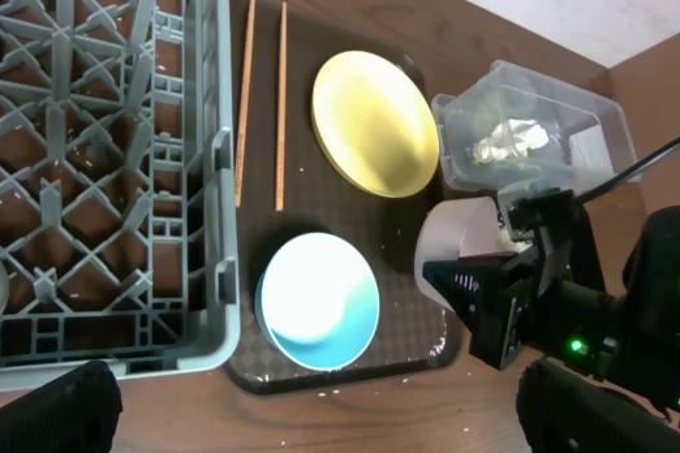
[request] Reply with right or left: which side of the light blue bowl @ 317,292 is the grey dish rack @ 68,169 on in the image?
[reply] left
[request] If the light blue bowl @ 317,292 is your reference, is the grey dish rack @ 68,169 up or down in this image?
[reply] up
